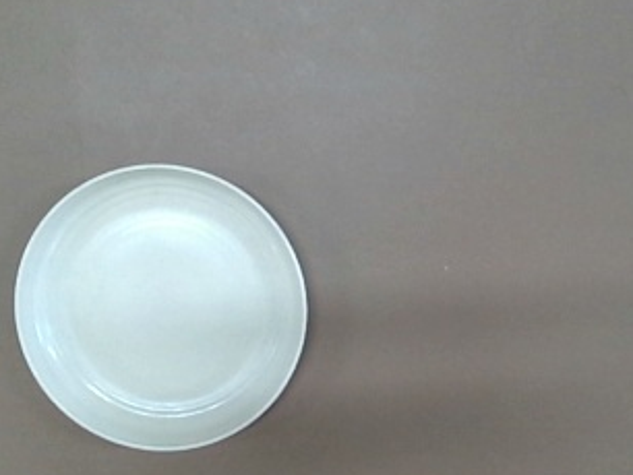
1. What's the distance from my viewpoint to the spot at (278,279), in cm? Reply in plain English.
Along the camera's viewing axis, the spot at (278,279) is 55 cm out.
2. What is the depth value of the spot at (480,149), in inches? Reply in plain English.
From the lens, the spot at (480,149) is about 22 in away.
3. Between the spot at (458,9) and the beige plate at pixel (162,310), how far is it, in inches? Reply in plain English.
The beige plate at pixel (162,310) and the spot at (458,9) are 11 in apart.
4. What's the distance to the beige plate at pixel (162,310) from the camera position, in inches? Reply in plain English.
The distance between the lens and the beige plate at pixel (162,310) is 22 in.
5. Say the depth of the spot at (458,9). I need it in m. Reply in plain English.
In this image, the depth of the spot at (458,9) is roughly 0.55 m.
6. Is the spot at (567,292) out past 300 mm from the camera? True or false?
true
